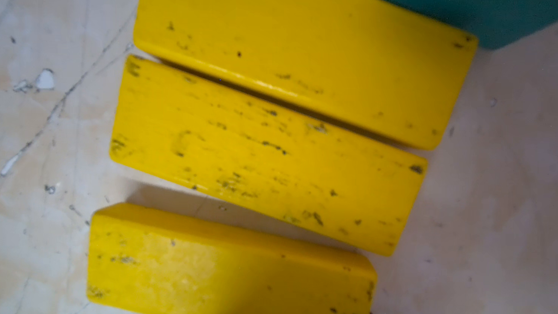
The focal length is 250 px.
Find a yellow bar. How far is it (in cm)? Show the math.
Pixel: (260, 286)
Endpoints: (89, 249), (369, 310)
Size in the image = sqrt((369 - 89)^2 + (310 - 249)^2) = 287 px
Physical size ≈ 9.0 cm
Depth = focal length * physical size / size in the image = 250 * 9.0 / 287 = 7.8 cm
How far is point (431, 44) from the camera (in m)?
0.068
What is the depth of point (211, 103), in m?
0.073
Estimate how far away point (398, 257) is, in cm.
9.3
